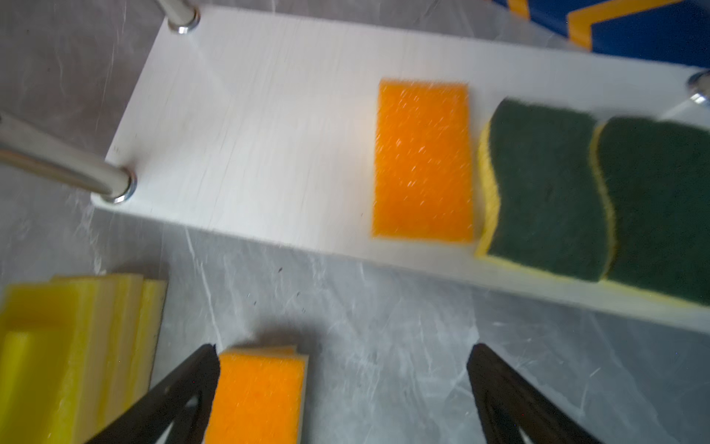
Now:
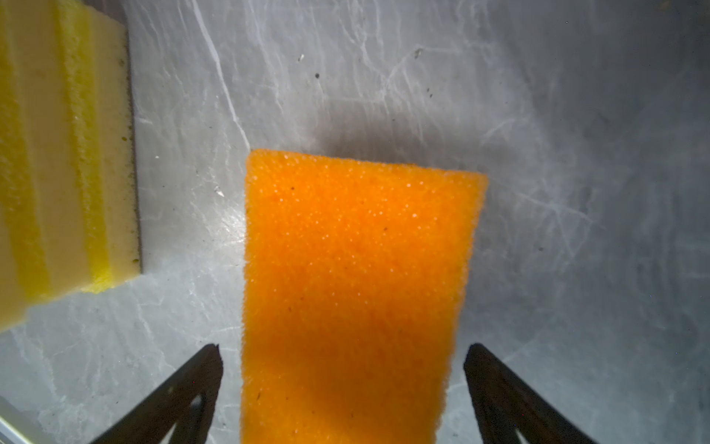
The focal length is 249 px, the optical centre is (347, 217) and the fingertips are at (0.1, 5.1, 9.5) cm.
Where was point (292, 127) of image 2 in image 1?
[241, 327]
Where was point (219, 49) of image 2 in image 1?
[211, 291]
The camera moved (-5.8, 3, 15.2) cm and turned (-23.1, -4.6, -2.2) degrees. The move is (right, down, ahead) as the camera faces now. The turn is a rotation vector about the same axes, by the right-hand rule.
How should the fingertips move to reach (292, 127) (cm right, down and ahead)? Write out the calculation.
Match in image 1: (241, 327)
Lens distortion: small, but non-square pixels can throw off triangulation
Estimated depth ≈ 11.4 cm
Right of the camera ≈ -2.5 cm
Down from the camera ≈ -3.9 cm
From the fingertips = (right, down, depth) - fingertips = (-2.5, -3.9, 11.4) - (0.1, 5.1, 9.5) = (-2.6, -9.0, 1.9) cm
Between the fingers? no
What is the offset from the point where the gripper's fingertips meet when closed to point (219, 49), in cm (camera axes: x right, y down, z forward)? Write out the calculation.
Match in image 1: (211, 291)
Lens distortion: small, but non-square pixels can throw off triangulation
Estimated depth ≈ 11.3 cm
Right of the camera ≈ -5.9 cm
Down from the camera ≈ -7.1 cm
From the fingertips = (right, down, depth) - fingertips = (-5.9, -7.1, 11.3) - (0.1, 5.1, 9.5) = (-6.0, -12.2, 1.8) cm
Between the fingers? no
